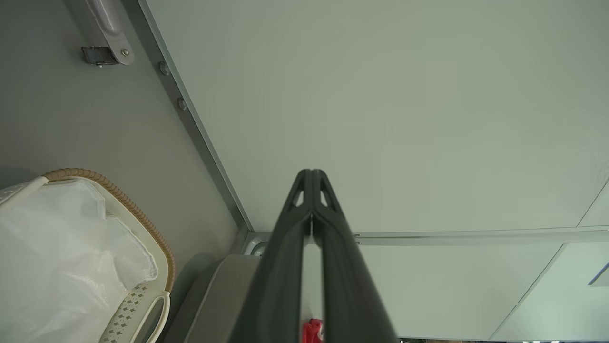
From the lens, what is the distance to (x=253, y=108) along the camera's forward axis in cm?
61.0

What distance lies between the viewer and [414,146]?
611 millimetres

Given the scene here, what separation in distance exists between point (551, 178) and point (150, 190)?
1044 millimetres

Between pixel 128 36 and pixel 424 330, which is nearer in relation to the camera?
pixel 128 36

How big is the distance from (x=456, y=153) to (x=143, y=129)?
796mm

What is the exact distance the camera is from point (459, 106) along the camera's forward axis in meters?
0.528

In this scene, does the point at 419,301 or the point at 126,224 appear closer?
the point at 126,224

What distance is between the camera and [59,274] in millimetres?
328

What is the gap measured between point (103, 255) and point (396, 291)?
3.563 ft

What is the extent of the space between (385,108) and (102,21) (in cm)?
60.2

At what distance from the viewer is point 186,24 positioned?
1.674ft

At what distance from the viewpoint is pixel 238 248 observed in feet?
3.060

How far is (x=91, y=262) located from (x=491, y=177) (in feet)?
3.014

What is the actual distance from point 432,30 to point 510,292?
1.124 meters

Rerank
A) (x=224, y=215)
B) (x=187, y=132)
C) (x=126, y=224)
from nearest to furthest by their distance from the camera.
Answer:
(x=126, y=224) → (x=187, y=132) → (x=224, y=215)

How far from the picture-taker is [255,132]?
0.651 metres

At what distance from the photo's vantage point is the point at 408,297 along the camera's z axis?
104.8 centimetres

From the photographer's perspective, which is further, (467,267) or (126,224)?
(467,267)

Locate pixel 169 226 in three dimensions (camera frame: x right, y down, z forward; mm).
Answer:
(-363, 169, 612)

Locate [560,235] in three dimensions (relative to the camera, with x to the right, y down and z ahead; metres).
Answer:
(0.830, 0.238, 0.710)

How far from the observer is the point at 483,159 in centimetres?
59.5

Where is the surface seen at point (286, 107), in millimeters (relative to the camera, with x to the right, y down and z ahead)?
(-49, -143, 597)

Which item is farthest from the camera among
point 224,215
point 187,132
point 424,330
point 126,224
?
point 424,330
